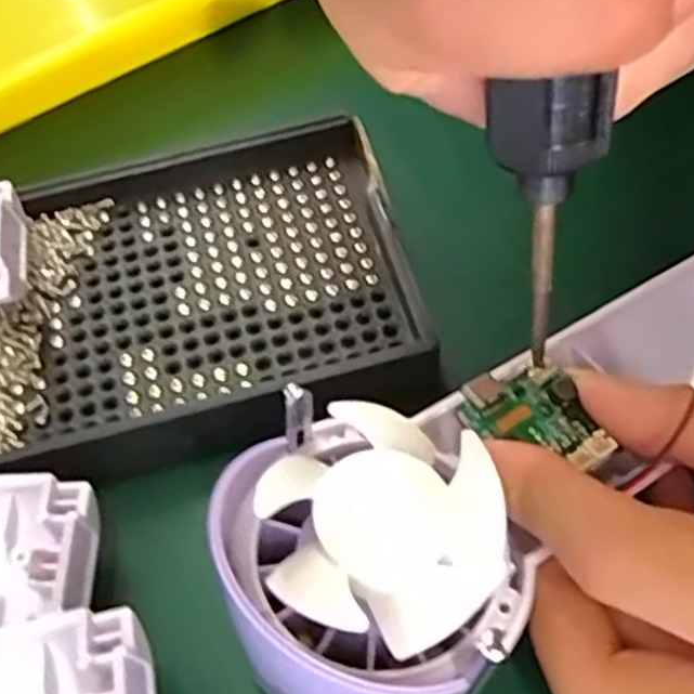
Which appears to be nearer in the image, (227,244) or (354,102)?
(227,244)

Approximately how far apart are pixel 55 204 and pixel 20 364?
2.12 inches

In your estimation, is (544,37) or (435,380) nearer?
(544,37)

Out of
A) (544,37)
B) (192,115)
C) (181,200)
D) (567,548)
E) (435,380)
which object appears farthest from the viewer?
(192,115)

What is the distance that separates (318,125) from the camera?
24.5 centimetres

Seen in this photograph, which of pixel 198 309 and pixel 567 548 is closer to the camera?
pixel 567 548

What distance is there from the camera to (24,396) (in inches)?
8.31

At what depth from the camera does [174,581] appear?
0.632 feet

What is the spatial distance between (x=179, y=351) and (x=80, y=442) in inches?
1.49

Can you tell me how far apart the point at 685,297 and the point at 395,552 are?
131 millimetres

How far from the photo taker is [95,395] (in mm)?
211

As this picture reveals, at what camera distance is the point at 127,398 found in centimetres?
21.0

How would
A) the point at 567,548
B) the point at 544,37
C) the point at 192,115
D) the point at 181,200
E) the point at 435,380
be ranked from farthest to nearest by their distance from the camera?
the point at 192,115, the point at 181,200, the point at 435,380, the point at 567,548, the point at 544,37

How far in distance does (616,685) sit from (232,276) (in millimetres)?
144

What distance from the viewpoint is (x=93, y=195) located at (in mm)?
243

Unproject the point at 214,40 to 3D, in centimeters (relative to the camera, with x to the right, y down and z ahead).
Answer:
(-5.0, -11.6, 30.7)

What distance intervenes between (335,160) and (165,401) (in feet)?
0.31

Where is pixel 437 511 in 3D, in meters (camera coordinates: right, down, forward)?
(0.017, 0.031, 0.150)

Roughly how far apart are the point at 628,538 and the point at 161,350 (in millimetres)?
133

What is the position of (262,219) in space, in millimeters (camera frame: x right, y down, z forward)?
(-25, -38, 240)

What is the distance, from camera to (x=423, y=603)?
0.14 m

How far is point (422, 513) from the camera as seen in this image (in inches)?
5.92

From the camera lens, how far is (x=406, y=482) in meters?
0.15
